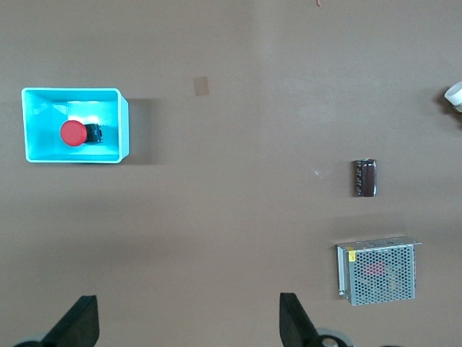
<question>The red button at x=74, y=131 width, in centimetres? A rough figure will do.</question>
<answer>4 centimetres</answer>
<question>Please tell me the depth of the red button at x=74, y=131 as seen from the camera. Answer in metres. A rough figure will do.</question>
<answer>0.44 metres</answer>
